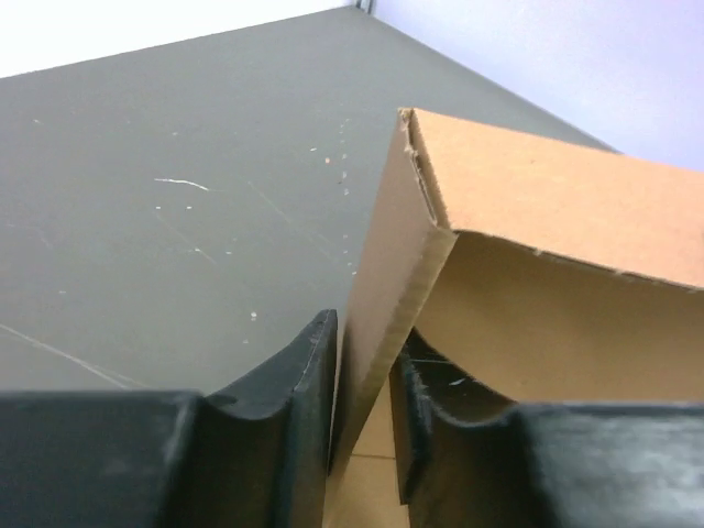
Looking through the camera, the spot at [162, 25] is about 46.5 cm away.
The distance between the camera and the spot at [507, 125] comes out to 50.3 cm.
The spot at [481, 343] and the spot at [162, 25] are 48.4 cm apart.
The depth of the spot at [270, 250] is 30.7 cm.
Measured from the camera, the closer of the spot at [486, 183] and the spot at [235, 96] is the spot at [486, 183].
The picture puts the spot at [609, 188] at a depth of 11.0 cm.
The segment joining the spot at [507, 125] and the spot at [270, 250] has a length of 34.5 cm.
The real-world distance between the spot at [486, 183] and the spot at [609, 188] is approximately 3.9 cm.
